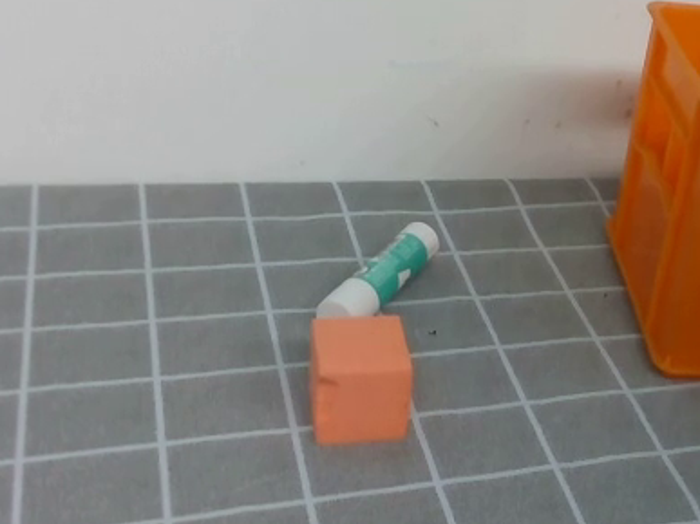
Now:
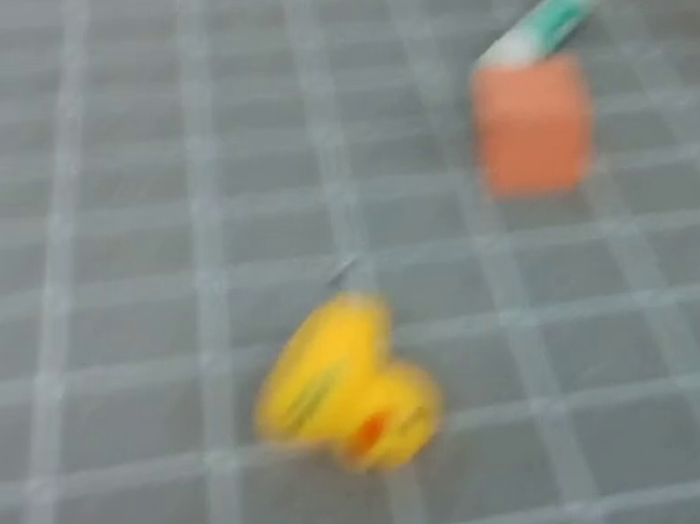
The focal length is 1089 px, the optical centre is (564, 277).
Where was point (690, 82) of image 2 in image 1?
[523, 330]
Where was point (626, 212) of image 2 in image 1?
[449, 466]
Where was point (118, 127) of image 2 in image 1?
out of view
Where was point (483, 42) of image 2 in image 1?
[331, 281]
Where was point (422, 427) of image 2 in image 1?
out of view
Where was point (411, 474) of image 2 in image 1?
out of view
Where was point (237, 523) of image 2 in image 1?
out of view
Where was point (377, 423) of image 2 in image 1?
out of view
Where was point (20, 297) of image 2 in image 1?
out of view
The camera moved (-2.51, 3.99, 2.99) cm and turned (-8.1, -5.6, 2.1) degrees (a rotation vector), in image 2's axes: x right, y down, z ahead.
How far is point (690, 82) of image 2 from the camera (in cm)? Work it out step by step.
Same point in image 1: (523, 330)
Lens distortion: small
Corrected for the turn = (523, 330) rotated by (8.1, 5.6, -2.1) degrees = (629, 175)
Parallax in y = 175 − 82 = 93 px
Pixels from centre = 175 − 277 = -102 px
Depth = (focal length × move down − pixels from centre × move ahead) / parallax = (1089 × 3.99 − (-102) × 2.99) / 93 = (4345.11 − (-304.98)) / 93 = 4650.09 / 93 = 50.0 cm
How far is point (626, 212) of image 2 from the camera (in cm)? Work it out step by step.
Same point in image 1: (449, 466)
Lens distortion: small
Corrected for the turn = (449, 466) rotated by (8.1, 5.6, -2.1) degrees = (561, 312)
Parallax in y = 312 − 212 = 100 px
Pixels from centre = 312 − 277 = 35 px
Depth = (focal length × move down − pixels from centre × move ahead) / parallax = (1089 × 3.99 − 35 × 2.99) / 100 = (4345.11 − 104.65) / 100 = 4240.46 / 100 = 42.4 cm
